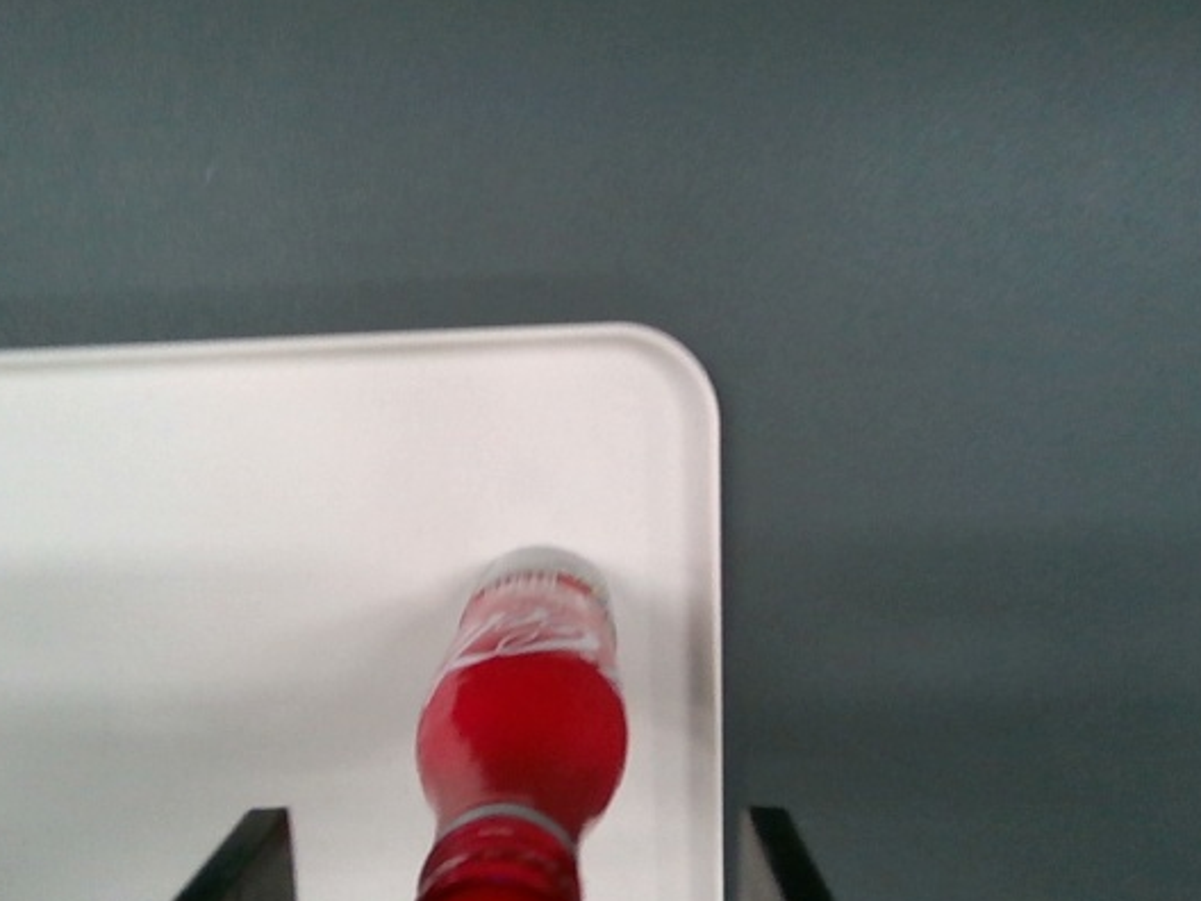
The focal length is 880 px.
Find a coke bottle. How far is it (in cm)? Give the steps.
Position in the image: (517, 738)
Opposite edges: (424, 788), (613, 794)
Size in the image = √((613 − 424)² + (794 − 788)²) = 189 px
Real size ≈ 4.1 cm
Depth = focal length × real size ÷ size in the image = 880 × 4.1 ÷ 189 = 19.1 cm
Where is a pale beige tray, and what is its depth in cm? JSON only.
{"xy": [167, 626], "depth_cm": 30.2}
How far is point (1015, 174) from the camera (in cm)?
28.2
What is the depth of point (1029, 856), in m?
0.33
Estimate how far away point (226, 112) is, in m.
0.27
